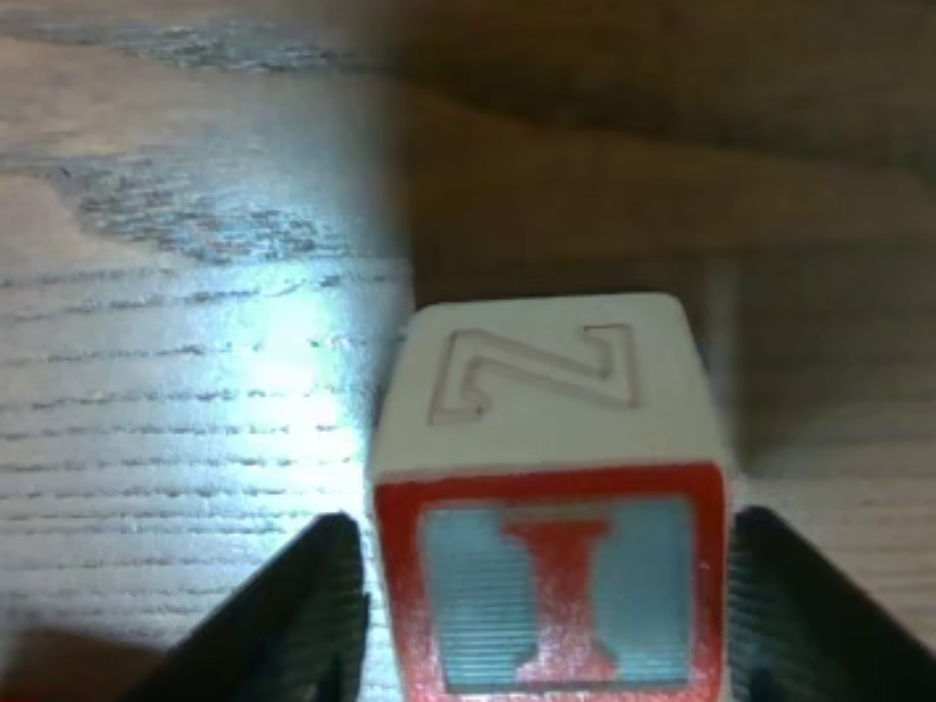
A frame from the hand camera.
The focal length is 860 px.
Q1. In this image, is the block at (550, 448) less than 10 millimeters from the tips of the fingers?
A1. no

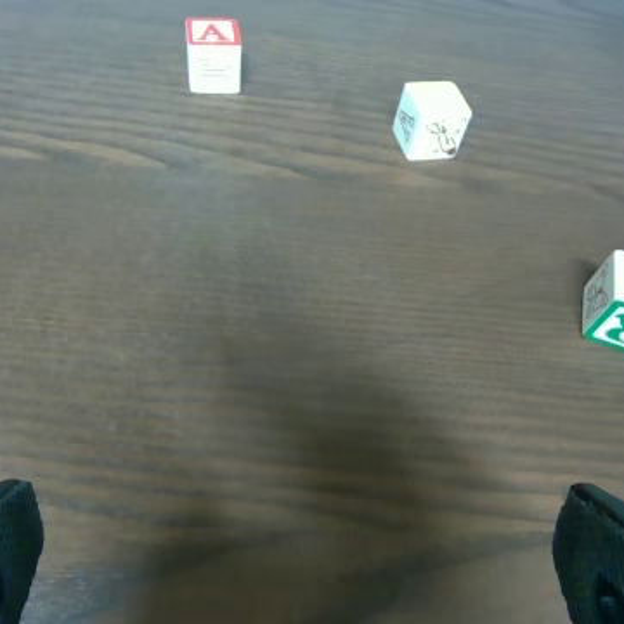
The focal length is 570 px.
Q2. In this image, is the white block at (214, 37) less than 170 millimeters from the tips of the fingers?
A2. no

